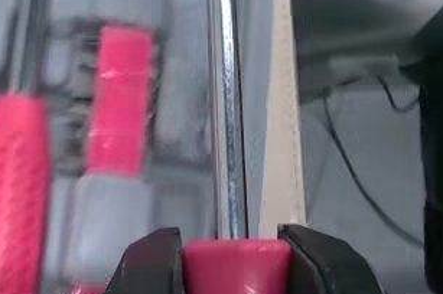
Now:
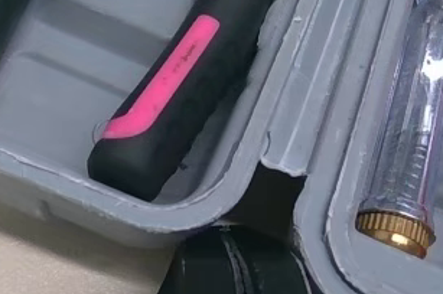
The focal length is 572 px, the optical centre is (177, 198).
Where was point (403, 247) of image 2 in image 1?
out of view
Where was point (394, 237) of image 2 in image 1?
out of view
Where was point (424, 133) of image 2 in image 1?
out of view
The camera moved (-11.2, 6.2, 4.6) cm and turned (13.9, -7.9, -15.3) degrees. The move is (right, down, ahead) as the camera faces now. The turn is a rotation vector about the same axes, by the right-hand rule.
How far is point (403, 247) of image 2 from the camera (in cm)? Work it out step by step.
Same point in image 1: out of view, so can't triangulate
Estimated depth ≈ 8.7 cm
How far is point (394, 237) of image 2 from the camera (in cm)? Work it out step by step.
Same point in image 1: out of view, so can't triangulate
Estimated depth ≈ 8.7 cm
